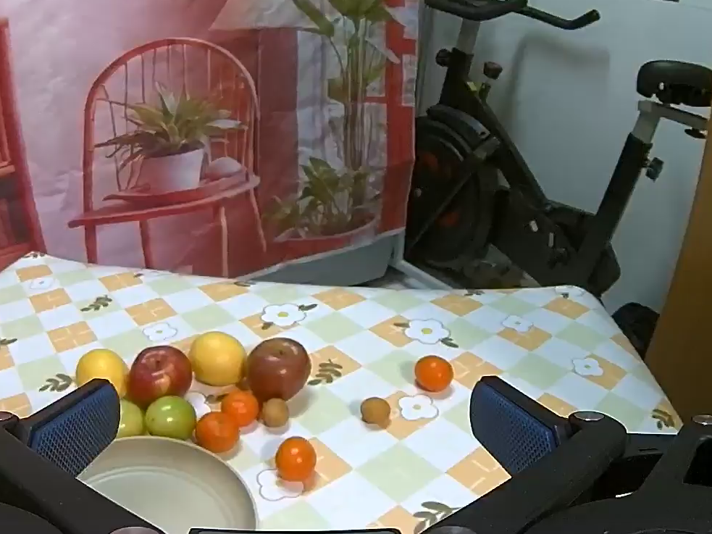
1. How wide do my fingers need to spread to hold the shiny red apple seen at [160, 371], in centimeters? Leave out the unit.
6.5
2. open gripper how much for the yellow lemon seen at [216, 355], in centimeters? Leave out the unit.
5.7
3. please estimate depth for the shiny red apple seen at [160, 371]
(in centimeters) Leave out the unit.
49.4
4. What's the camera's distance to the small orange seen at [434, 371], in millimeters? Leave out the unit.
530
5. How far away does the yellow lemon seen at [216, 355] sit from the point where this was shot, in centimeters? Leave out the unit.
53.6
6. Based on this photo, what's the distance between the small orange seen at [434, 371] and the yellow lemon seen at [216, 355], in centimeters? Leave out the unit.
22.1
